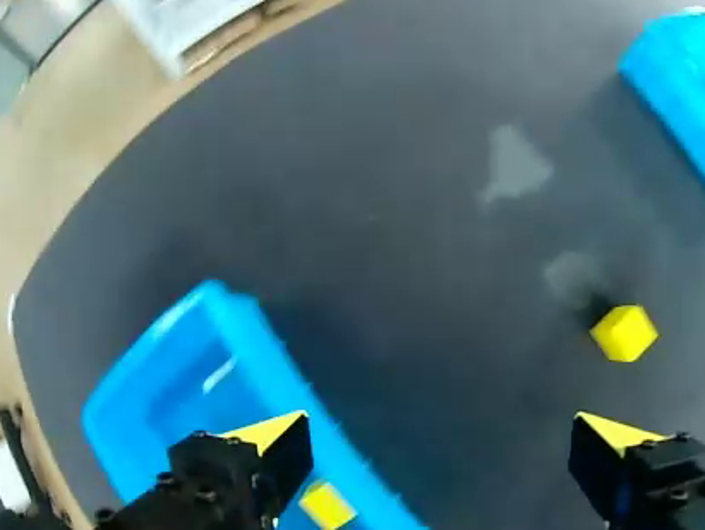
**Question:** Is distance camera to the spot at 390,285 smaller than 57 centimeters? Return a boolean.
**Answer:** true

**Question:** Of the spot at 602,287 and the spot at 515,59, which sits deeper in the scene?
**Answer:** the spot at 515,59

**Question:** Which of the spot at 192,98 and the spot at 271,357 is the camera farther from?
**Answer:** the spot at 192,98

